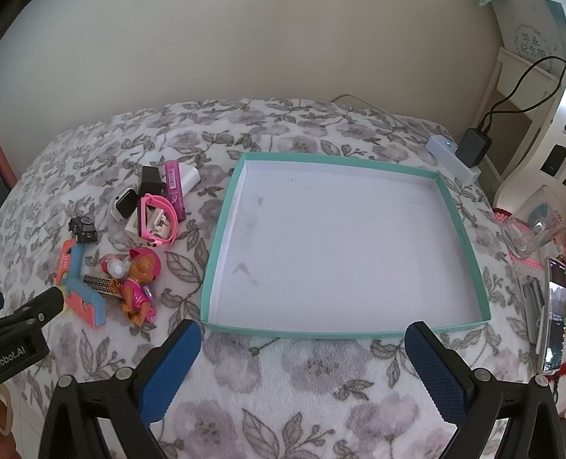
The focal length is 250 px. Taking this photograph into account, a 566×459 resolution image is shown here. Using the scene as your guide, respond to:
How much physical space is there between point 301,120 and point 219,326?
0.402m

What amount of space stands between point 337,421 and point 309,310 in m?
0.112

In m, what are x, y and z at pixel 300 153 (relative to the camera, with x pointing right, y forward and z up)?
(0.023, 0.328, 0.105)

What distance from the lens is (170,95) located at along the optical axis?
1.798 feet

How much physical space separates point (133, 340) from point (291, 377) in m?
0.170

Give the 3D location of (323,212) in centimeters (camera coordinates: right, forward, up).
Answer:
(5.0, 30.1, 2.2)

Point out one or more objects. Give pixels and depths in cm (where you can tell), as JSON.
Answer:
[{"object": "black charger", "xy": [472, 150], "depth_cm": 31.6}, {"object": "clear case", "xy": [534, 228]}, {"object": "teal-rimmed tray", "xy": [462, 244], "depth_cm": 25.1}, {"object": "phone", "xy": [554, 316]}]

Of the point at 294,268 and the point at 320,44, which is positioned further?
the point at 320,44

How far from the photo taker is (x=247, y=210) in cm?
30.4

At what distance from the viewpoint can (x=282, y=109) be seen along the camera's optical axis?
1.577 ft

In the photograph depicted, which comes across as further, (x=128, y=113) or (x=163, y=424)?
(x=128, y=113)

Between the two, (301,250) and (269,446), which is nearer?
(269,446)

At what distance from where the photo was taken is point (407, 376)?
0.595 feet

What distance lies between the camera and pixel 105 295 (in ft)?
0.749

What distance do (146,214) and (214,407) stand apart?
0.218 meters

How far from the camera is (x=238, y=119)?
0.456 metres

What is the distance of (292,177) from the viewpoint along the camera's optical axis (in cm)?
34.0

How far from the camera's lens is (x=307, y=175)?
0.342 meters
